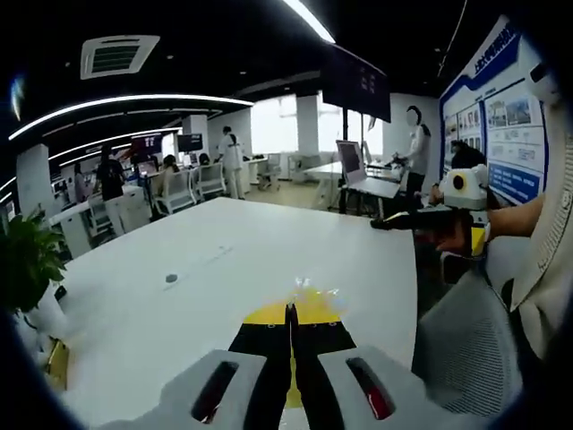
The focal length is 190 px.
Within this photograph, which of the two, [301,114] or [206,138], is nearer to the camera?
[301,114]

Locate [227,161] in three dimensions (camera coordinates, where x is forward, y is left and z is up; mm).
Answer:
(3484, 1223, 1045)

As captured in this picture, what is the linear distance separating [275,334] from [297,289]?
14.65 inches

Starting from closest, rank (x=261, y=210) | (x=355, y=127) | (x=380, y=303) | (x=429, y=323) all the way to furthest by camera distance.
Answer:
(x=429, y=323) < (x=380, y=303) < (x=261, y=210) < (x=355, y=127)

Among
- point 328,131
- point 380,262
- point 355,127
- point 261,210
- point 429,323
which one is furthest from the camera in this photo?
point 328,131

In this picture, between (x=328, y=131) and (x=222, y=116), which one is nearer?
(x=328, y=131)

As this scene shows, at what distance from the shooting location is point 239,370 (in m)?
0.044

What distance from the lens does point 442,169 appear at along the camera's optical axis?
3199mm

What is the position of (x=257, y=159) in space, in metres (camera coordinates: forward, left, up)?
(4.985, 0.896, 1.530)

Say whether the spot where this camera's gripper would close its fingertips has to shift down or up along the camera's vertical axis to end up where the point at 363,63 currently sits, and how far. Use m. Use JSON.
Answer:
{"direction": "up", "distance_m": 0.896}

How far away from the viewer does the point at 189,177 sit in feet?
8.132

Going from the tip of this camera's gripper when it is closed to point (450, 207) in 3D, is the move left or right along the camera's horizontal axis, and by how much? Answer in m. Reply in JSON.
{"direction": "right", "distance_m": 0.265}

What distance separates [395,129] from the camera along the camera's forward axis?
373.4 cm

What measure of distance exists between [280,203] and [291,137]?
2.508 metres

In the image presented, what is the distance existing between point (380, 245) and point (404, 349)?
395 mm

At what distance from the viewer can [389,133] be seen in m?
3.851

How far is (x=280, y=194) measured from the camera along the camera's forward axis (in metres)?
4.249

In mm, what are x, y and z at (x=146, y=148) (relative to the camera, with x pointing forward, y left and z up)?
(2430, 2485, 1152)

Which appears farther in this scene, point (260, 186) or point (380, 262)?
point (260, 186)

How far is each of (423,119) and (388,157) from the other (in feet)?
4.608

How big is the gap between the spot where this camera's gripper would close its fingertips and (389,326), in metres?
0.307

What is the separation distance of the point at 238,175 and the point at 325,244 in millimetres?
3462

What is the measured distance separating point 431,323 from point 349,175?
0.830 metres

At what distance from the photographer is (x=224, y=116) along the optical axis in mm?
5714

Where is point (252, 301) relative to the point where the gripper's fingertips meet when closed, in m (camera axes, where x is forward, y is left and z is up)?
(0.261, 0.082, -0.142)

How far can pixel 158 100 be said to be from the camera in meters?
3.518

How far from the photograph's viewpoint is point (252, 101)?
5154 mm
